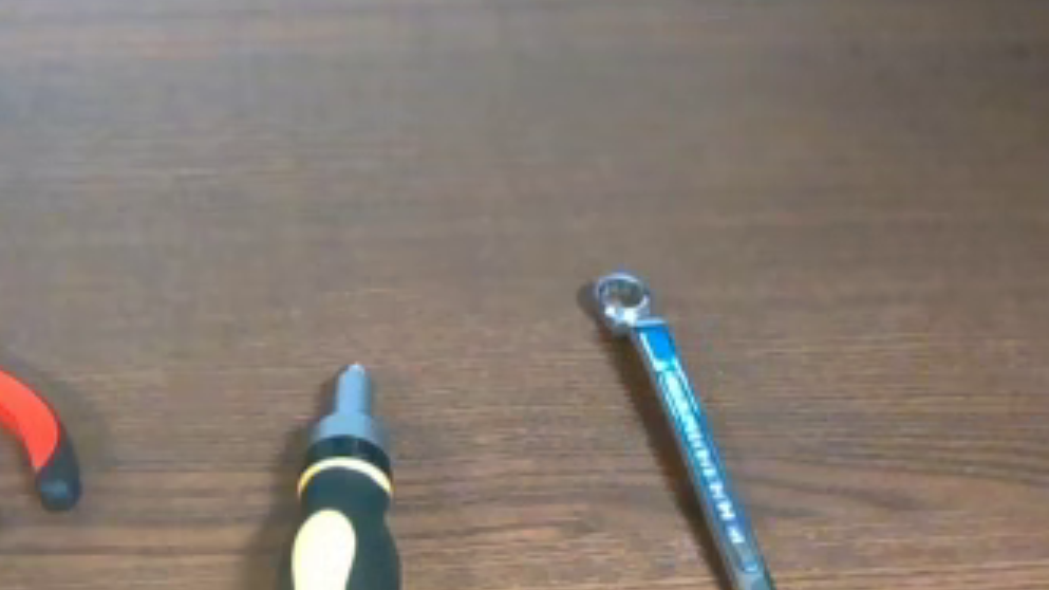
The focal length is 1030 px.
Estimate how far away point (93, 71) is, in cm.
44.8
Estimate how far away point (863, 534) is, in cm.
28.6
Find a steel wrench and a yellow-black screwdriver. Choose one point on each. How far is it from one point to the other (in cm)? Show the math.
Steel wrench: at (720, 505), depth ≈ 28.3 cm
Yellow-black screwdriver: at (343, 585), depth ≈ 23.3 cm
Gap across the image ≈ 10.1 cm
Depth gap = 28.3 − 23.3 = 5.0 cm
Distance = √(gap across the image² + depth gap²) = √(10.1² + 5.0²) = 11.3 cm
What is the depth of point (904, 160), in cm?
42.2
